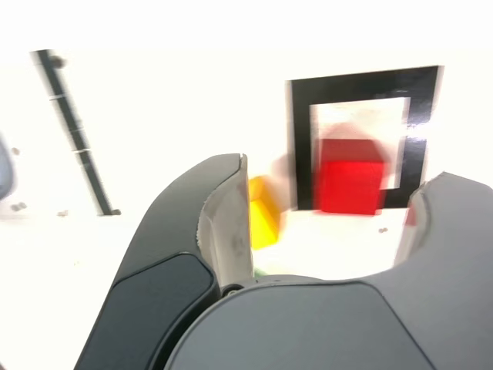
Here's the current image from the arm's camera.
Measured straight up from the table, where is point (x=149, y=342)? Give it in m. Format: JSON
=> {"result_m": 0.189}
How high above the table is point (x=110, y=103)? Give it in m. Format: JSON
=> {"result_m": 0.000}
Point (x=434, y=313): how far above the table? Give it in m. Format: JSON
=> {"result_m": 0.180}
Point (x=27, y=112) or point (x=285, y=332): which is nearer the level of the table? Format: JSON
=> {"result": "point (x=27, y=112)"}
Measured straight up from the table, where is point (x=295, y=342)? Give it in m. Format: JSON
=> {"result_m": 0.188}
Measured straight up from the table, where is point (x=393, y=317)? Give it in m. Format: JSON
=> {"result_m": 0.182}
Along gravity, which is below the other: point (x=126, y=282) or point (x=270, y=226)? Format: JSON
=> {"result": "point (x=270, y=226)"}
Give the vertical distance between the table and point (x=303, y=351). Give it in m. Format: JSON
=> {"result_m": 0.189}
